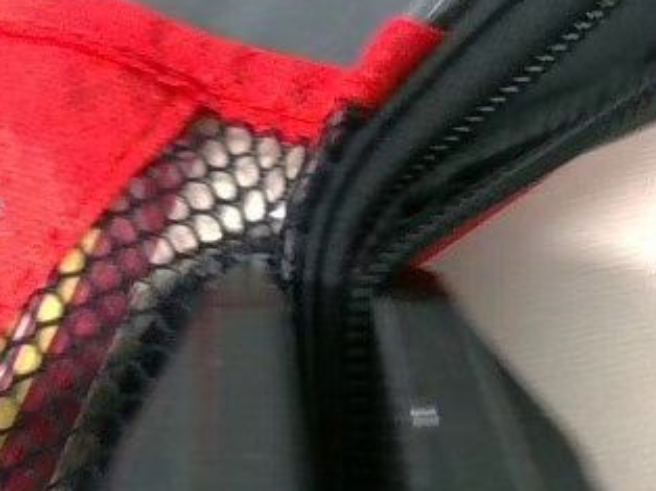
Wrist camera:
closer to viewer point [431, 266] vs point [412, 293]	Point [412, 293].
point [322, 299] depth from viewpoint	8.4 cm.
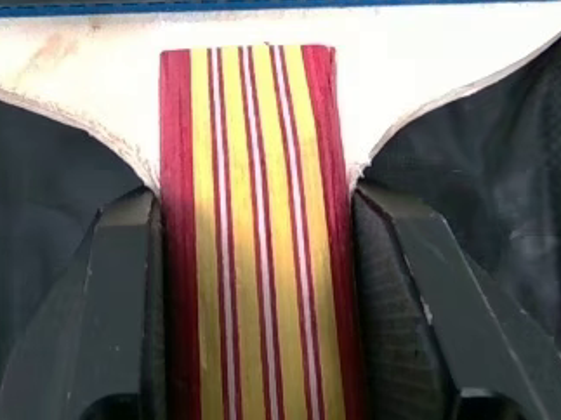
closer to viewer point [490, 165] vs point [178, 302]	Point [178, 302].
point [134, 353] depth from viewpoint	6.3 cm.
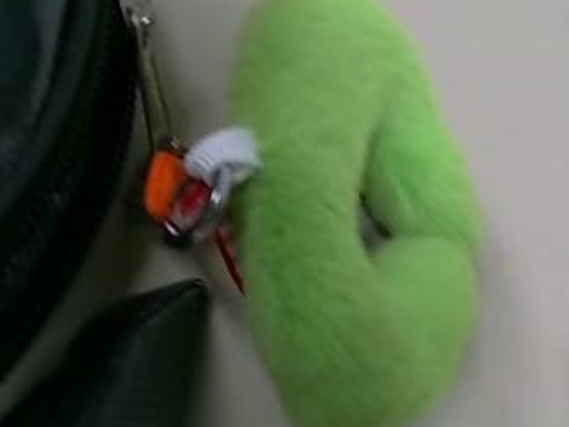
closer to viewer point [376, 19] vs point [315, 339]	Point [315, 339].
point [286, 228] depth from viewpoint	9.5 cm.
